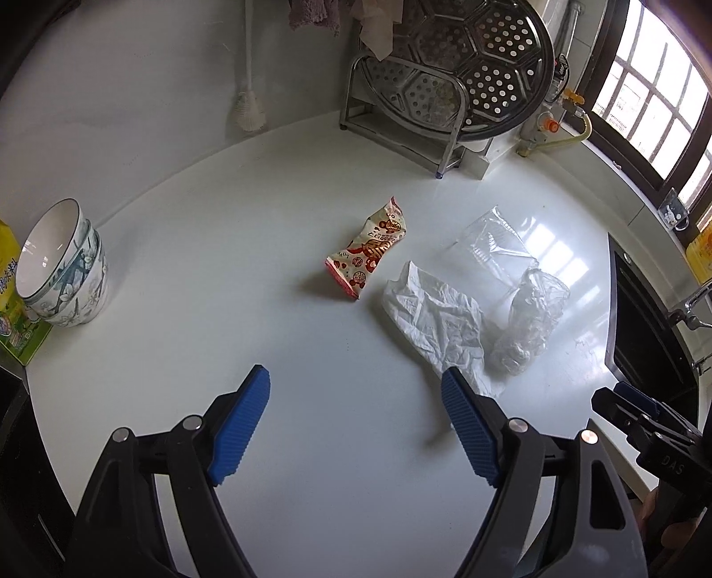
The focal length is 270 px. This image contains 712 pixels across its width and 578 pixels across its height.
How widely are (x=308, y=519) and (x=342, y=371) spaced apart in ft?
0.419

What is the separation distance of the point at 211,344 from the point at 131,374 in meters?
0.093

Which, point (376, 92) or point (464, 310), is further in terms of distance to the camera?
point (376, 92)

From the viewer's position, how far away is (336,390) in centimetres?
21.1

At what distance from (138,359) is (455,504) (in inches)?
12.25

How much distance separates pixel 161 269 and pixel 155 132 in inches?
6.80

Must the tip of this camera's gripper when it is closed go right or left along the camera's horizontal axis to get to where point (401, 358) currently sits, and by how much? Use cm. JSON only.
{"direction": "right", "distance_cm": 4.0}

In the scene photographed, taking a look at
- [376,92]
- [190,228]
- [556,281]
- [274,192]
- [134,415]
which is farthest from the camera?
[376,92]

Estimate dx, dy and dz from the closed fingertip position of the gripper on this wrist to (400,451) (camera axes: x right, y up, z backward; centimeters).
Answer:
(3.6, -8.8, -6.0)

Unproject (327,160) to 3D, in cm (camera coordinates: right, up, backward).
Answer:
(-4.3, 21.1, -37.9)

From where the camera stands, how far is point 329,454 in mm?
183

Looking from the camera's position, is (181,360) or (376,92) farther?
(376,92)

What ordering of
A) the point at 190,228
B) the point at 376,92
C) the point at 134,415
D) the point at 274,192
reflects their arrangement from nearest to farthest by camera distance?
the point at 134,415 < the point at 190,228 < the point at 274,192 < the point at 376,92

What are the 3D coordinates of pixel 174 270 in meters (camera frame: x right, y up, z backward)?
(-0.196, 0.029, -0.246)

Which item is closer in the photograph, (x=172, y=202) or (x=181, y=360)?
(x=181, y=360)

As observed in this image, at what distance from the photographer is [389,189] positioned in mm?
357

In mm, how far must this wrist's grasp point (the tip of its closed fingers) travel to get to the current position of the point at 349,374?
94

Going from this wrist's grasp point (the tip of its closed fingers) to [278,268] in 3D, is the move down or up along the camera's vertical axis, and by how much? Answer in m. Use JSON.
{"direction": "up", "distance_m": 0.064}

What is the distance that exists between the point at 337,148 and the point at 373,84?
0.135 m

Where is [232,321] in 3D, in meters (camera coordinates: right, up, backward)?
(-0.112, -0.022, -0.228)

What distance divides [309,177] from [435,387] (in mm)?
309

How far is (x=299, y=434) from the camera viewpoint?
18.8cm

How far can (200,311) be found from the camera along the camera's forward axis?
228mm

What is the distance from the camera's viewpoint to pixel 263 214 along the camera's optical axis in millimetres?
302

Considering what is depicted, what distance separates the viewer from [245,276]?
255 mm

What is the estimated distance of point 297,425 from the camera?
0.192m

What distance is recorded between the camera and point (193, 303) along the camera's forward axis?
23.2cm
